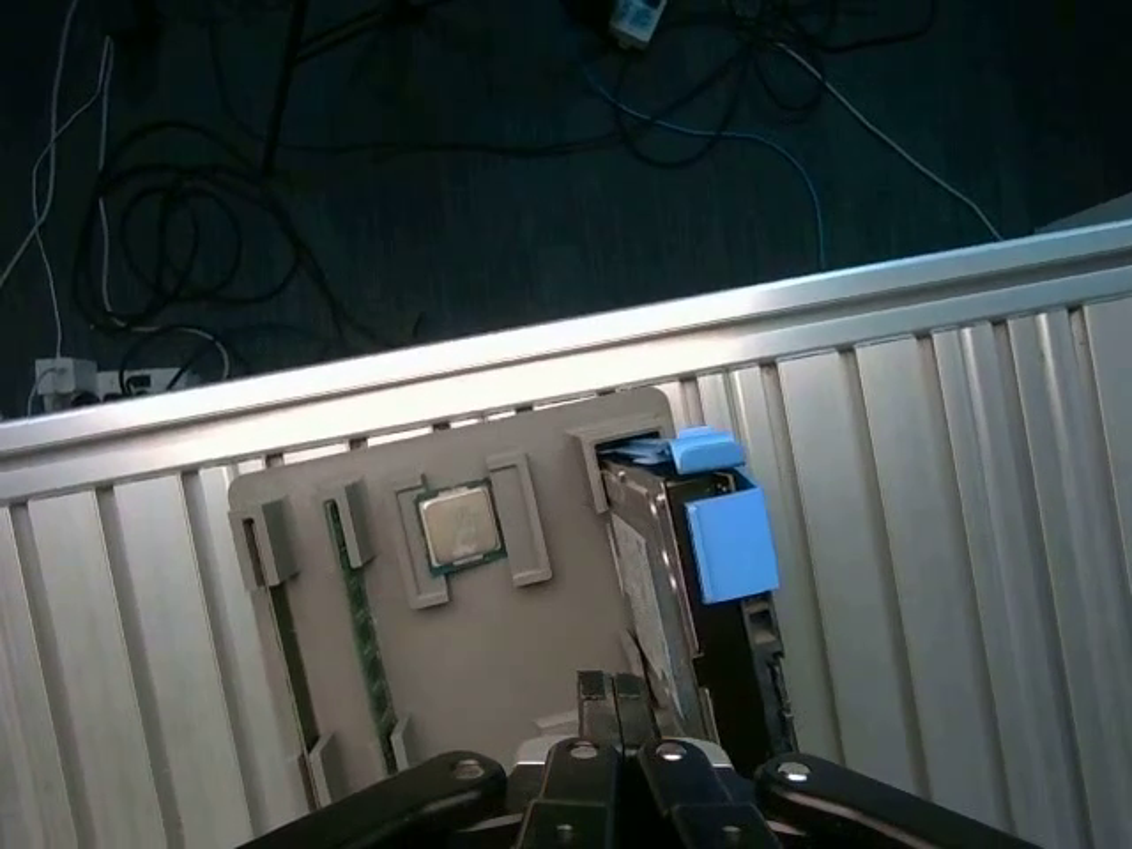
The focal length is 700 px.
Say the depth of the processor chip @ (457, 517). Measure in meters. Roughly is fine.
I'd estimate 0.31 m.
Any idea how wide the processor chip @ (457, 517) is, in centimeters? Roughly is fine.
Somewhere near 3 cm.
